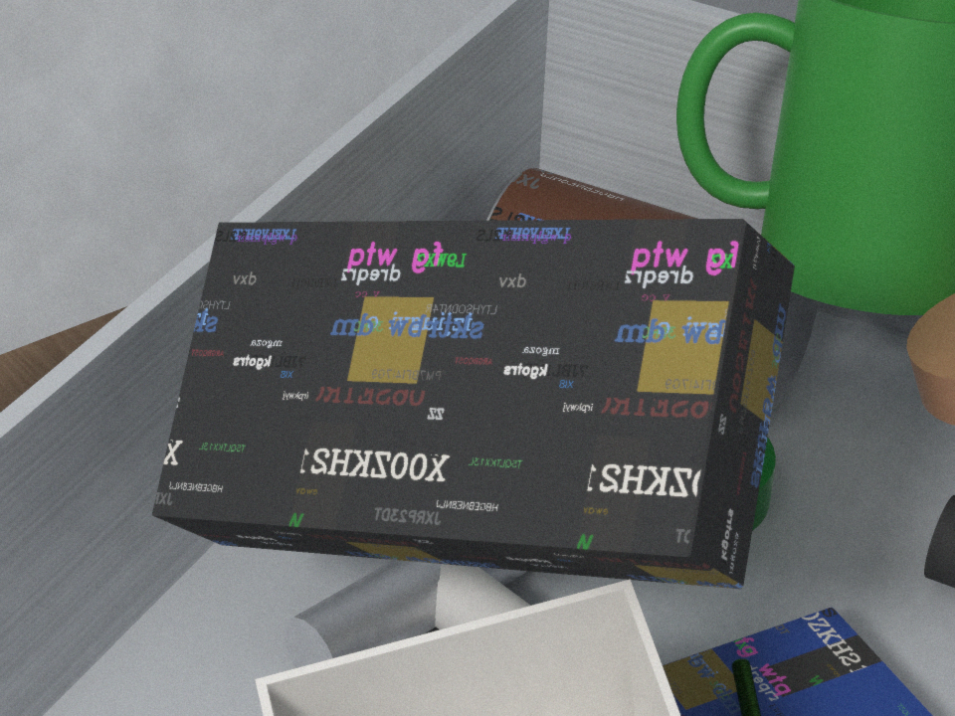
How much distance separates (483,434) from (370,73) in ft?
1.922

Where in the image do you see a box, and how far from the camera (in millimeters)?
[483, 394], 640 millimeters

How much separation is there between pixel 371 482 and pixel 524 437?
49mm

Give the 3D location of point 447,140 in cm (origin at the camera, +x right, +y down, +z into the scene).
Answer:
(-1.2, -8.3, 89.0)

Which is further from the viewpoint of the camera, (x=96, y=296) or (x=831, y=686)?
(x=96, y=296)

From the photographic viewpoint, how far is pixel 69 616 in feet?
2.445

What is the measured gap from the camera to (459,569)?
0.776 metres

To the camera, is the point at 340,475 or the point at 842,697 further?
the point at 842,697

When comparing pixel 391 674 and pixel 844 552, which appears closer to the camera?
pixel 391 674

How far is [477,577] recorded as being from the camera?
77.3 cm

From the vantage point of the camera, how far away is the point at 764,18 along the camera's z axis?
817 millimetres

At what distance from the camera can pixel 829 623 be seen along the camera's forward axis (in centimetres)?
76.8

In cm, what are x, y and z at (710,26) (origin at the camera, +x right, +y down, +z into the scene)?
(9.0, -12.8, 90.5)

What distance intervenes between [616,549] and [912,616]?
23.2cm

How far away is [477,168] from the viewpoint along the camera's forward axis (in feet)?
3.033

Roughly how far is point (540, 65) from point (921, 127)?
8.21 inches

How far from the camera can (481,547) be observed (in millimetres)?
634

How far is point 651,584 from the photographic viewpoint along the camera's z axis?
811 mm
